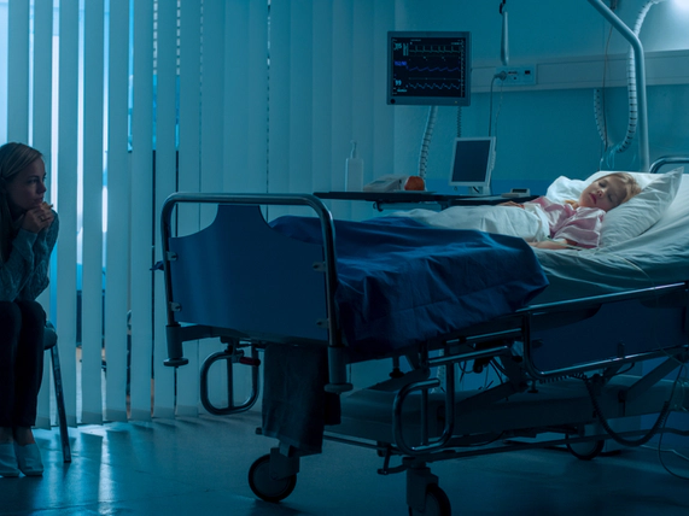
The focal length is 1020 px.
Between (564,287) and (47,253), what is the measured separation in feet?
5.29

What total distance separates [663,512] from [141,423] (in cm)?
190

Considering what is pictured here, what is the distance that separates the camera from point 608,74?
374 cm

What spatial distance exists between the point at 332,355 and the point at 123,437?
1.65 m

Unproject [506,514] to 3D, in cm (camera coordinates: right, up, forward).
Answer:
(42, -67, 267)

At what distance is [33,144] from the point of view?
345 cm

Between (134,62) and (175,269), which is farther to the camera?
(134,62)

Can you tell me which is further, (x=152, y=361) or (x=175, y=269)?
(x=152, y=361)

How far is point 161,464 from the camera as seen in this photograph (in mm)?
3112

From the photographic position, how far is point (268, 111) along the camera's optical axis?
4018 mm

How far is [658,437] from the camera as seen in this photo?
3565mm

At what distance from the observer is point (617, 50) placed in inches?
148

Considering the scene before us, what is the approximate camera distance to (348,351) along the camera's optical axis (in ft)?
7.00

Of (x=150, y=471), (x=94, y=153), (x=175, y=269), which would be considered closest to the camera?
(x=175, y=269)

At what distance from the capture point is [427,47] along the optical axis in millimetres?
3764

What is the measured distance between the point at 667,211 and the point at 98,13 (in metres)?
2.02

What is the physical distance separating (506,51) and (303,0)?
0.85 metres

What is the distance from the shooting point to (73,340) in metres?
3.56

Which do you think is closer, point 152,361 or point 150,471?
point 150,471

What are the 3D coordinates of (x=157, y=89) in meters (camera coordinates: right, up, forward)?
(-0.69, 0.62, 3.73)

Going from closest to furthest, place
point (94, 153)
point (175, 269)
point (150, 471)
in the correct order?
point (175, 269), point (150, 471), point (94, 153)

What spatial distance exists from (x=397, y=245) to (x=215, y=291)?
0.45 metres

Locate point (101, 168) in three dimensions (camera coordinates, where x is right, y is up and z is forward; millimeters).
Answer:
(-864, 320, 3591)
